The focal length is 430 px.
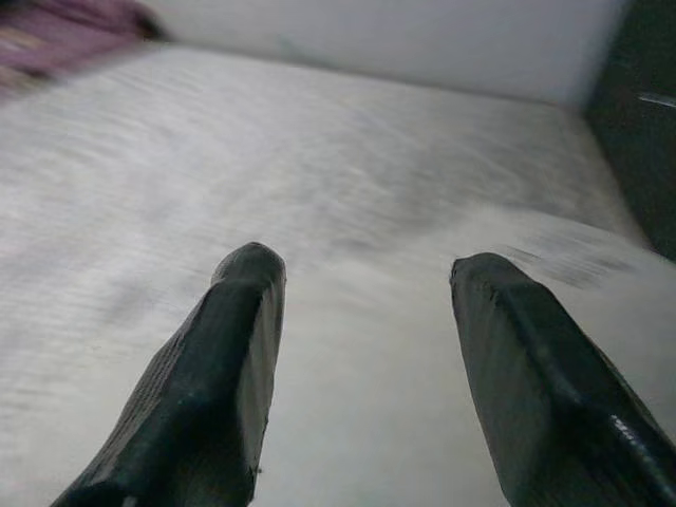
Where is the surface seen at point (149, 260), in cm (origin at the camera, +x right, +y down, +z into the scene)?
(-24.4, 1.5, 55.3)

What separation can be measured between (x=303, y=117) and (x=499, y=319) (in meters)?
0.924

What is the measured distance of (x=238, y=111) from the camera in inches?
37.22

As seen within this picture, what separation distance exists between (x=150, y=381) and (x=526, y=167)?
90.8 centimetres

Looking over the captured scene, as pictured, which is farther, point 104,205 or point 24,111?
point 24,111

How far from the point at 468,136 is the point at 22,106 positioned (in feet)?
3.104

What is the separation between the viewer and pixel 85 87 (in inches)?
39.28

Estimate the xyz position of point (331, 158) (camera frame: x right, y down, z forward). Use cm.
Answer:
(-1.4, -16.9, 81.1)

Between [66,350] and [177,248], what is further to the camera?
[177,248]

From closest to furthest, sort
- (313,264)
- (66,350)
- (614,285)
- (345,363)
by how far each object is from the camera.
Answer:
(345,363), (614,285), (66,350), (313,264)

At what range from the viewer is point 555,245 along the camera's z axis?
1.273 ft

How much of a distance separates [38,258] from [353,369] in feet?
1.599

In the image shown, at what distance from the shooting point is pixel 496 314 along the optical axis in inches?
2.99

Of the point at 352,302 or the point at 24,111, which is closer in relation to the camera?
the point at 352,302

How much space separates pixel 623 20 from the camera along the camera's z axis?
91.3 centimetres

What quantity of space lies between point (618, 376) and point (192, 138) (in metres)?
0.866

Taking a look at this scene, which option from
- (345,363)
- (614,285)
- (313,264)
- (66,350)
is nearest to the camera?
(345,363)

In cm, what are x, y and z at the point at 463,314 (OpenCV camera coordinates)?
(2.8, 1.5, 9.8)

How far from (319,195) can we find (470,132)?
1.437 ft

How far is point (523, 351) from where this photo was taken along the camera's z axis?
0.066 meters

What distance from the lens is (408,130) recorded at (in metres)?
0.934

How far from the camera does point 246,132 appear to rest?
86.7 centimetres

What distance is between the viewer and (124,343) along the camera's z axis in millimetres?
450
